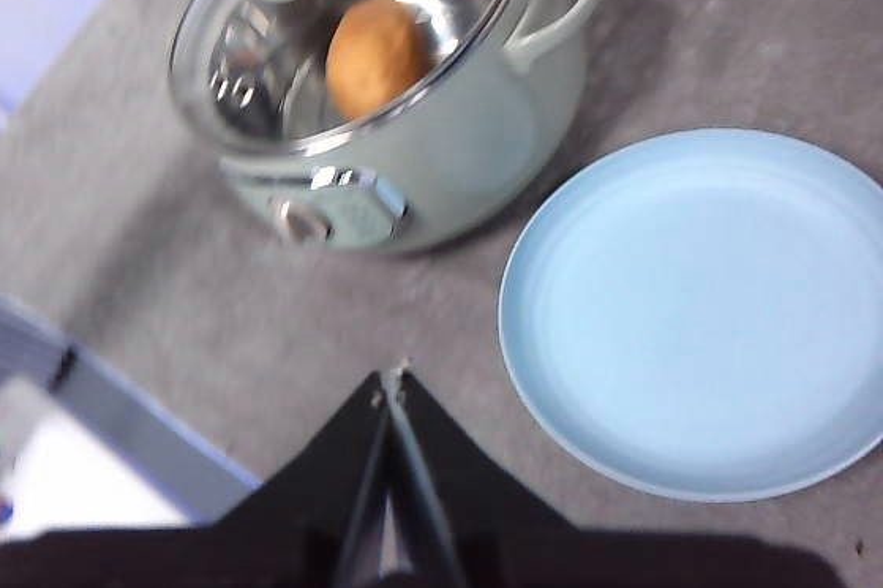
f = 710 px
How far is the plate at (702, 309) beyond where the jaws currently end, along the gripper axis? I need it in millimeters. about 219 mm
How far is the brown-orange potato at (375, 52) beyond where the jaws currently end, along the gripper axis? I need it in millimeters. about 336 mm
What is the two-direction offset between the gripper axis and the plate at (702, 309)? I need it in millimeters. right: 162 mm, then down: 89 mm
